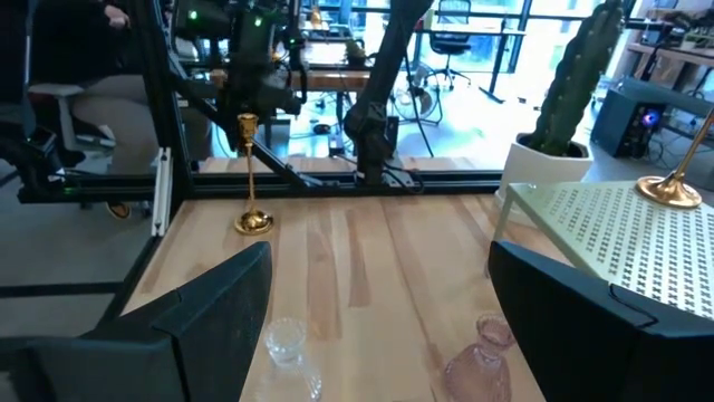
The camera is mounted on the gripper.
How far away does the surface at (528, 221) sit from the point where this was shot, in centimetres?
65.5

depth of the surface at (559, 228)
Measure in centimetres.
38.9

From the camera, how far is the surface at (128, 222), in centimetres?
198.0

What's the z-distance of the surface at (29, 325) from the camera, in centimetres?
136.9

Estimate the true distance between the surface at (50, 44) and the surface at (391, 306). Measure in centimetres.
218.2

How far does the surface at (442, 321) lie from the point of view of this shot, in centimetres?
46.5

